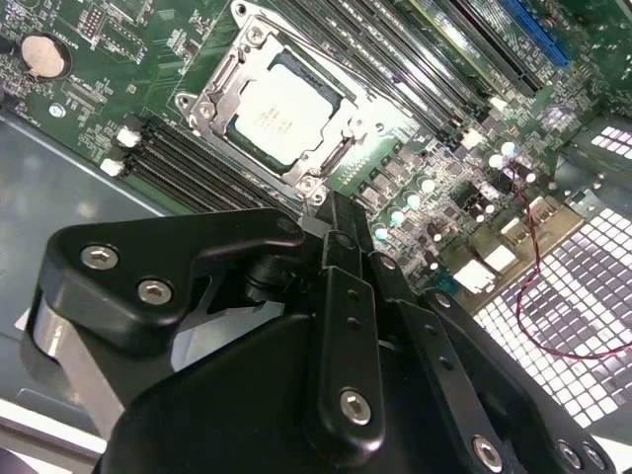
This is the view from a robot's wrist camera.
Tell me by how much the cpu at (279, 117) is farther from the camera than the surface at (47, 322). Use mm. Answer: 142
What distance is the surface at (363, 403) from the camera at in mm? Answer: 65
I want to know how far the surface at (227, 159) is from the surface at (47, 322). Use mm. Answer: 172
